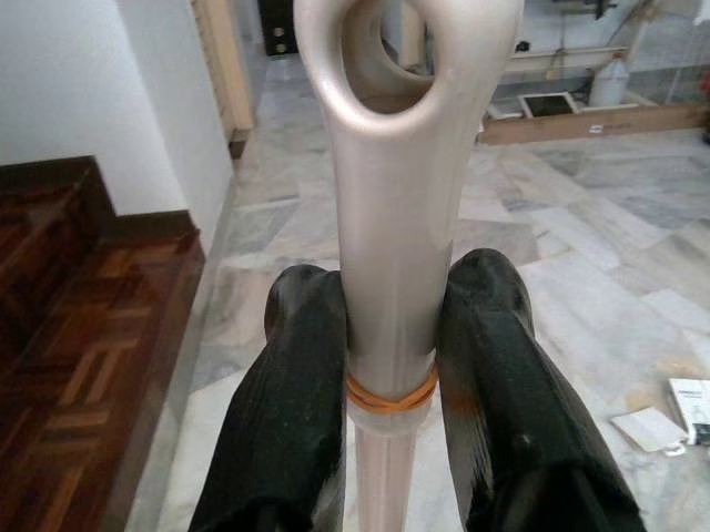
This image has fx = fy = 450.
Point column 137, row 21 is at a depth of 1.03m.
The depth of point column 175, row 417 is 0.95m.
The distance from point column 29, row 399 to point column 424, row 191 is 1.03m.
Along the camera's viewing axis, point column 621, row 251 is 1.33m out.
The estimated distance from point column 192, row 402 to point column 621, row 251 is 1.24m.
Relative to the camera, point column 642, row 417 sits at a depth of 0.90m.
